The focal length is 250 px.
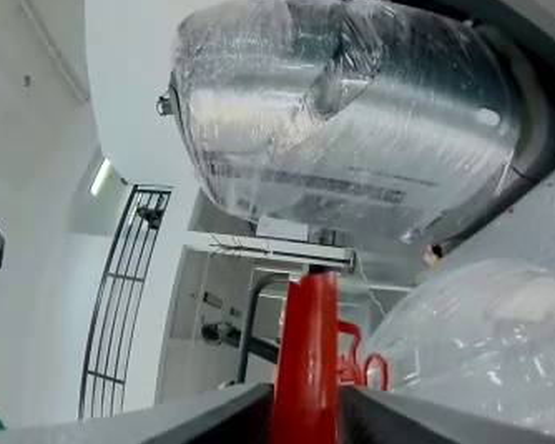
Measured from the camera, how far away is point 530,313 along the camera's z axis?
1.164 ft

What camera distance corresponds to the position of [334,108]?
0.50 meters

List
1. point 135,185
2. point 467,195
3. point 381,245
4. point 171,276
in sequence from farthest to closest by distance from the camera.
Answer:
point 135,185 → point 171,276 → point 381,245 → point 467,195

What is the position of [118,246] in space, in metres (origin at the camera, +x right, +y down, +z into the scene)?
(-2.612, 0.338, 3.838)

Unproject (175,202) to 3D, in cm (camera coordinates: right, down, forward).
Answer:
(-160.8, -33.8, 392.0)

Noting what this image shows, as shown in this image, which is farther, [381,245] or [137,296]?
[137,296]

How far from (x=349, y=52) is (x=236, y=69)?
0.24m

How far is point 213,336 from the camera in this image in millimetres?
1413

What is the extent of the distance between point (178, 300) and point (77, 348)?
6.083 feet

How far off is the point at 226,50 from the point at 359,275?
91.40 inches

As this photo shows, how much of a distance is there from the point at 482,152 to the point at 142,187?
15.490ft

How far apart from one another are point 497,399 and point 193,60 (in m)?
1.04

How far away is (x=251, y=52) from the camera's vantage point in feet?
1.66

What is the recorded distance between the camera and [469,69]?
0.44 meters

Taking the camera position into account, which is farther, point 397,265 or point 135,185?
point 135,185

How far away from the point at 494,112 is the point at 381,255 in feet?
5.38

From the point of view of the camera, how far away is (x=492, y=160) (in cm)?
46.5

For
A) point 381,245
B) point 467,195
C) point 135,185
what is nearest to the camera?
point 467,195

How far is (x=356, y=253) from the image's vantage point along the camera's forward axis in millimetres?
2690

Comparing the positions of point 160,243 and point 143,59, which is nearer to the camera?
point 143,59

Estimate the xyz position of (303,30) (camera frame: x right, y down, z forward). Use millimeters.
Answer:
(47, -420, 497)

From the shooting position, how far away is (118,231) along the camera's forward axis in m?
3.88

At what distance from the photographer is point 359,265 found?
97.68 inches
